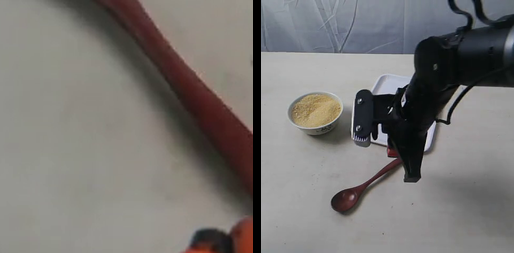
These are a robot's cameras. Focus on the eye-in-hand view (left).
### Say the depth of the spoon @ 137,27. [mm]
189 millimetres

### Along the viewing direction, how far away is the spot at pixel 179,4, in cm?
19.7 centimetres

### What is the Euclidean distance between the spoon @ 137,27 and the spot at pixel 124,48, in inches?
0.4 inches

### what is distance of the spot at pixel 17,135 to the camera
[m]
0.201 metres

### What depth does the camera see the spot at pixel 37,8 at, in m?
0.197 metres

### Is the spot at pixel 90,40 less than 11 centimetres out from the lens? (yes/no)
no

